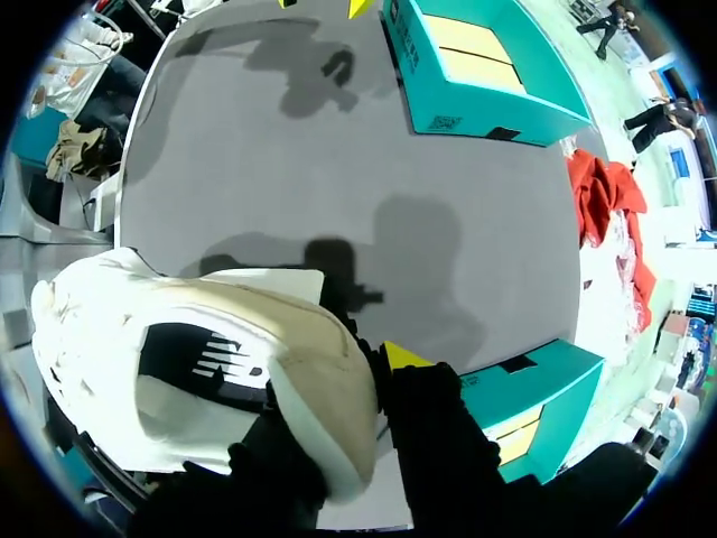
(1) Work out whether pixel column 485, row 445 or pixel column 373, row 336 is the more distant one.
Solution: pixel column 373, row 336
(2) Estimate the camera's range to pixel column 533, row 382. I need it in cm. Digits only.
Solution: 25.6
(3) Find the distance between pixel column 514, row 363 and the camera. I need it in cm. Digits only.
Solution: 32.7
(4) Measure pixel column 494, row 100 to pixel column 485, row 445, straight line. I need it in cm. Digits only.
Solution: 32.3
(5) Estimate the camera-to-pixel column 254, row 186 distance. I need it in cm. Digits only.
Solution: 31.9
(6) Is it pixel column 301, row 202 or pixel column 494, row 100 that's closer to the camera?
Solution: pixel column 494, row 100
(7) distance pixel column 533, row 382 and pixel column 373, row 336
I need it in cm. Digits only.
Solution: 26.8
